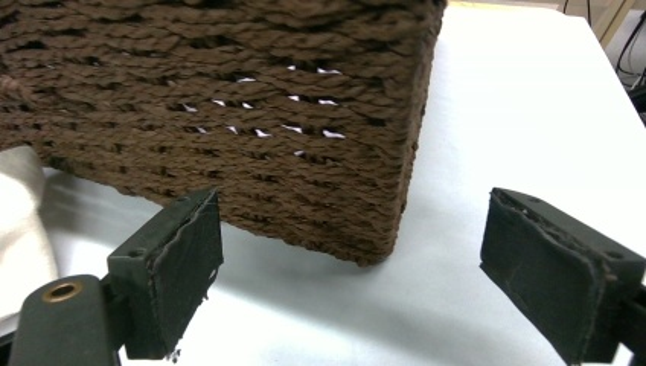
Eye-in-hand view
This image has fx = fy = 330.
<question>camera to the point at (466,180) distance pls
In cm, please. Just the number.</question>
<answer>17.9</answer>
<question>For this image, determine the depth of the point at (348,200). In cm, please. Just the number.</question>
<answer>12.0</answer>
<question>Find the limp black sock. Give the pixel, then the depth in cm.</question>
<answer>not in the image</answer>
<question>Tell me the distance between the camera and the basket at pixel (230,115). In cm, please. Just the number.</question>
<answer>10.9</answer>
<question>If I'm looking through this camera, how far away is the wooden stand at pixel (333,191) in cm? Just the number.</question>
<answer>not in frame</answer>
